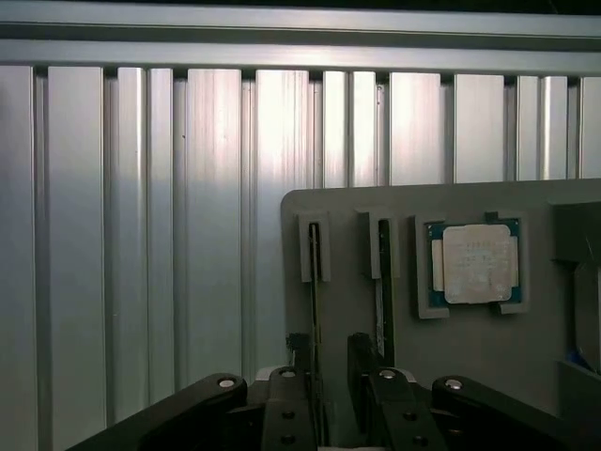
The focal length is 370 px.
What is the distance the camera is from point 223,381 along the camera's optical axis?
10.1cm

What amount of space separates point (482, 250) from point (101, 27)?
25.1 cm

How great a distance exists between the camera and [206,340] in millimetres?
217

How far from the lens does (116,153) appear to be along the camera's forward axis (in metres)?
0.22

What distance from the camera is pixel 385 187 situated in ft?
0.70

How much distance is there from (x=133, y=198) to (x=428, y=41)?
20.0 centimetres

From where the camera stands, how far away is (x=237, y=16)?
8.48 inches

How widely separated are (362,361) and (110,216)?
0.559ft

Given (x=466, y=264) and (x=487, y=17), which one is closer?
(x=466, y=264)

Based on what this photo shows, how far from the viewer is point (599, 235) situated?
187 mm

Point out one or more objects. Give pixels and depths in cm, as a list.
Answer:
- grey holder [347,211]: 21.3 cm
- ram [315,282]: 18.6 cm

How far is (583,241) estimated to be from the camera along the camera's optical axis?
197 millimetres

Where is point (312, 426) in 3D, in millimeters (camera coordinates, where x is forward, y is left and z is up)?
(80, -3, -42)

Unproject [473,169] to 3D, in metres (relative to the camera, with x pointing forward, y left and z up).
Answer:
(0.222, -0.105, 0.037)

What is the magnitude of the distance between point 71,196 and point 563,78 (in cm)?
30.5

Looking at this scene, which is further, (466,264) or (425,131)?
(425,131)

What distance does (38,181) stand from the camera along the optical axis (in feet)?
0.70
